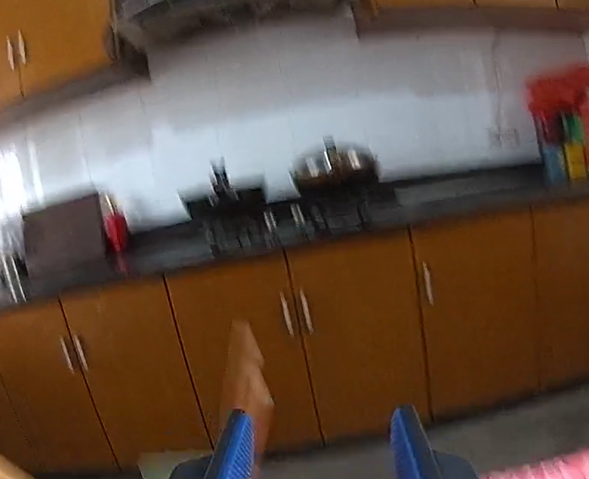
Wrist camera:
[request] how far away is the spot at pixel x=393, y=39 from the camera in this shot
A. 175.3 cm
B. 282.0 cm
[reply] A
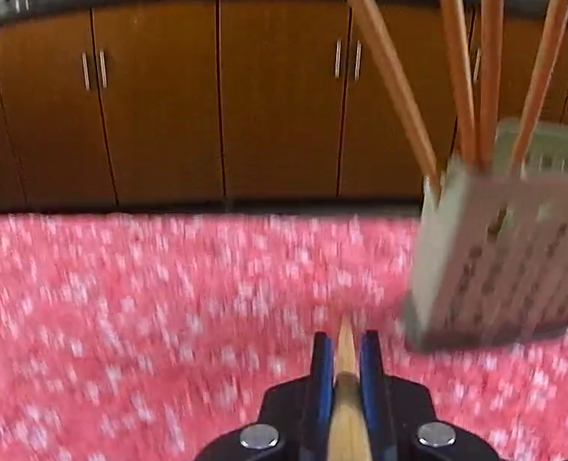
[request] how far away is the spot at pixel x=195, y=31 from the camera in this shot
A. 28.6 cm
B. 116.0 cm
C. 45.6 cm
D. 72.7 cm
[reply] B
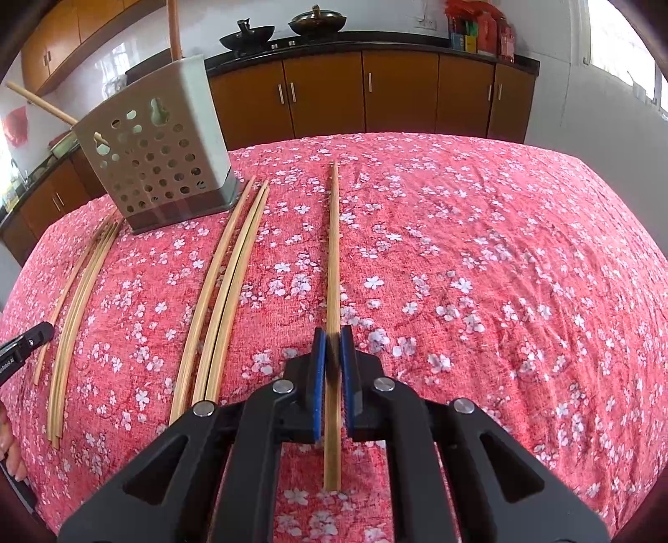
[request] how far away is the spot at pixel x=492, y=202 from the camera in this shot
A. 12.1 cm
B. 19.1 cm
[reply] B
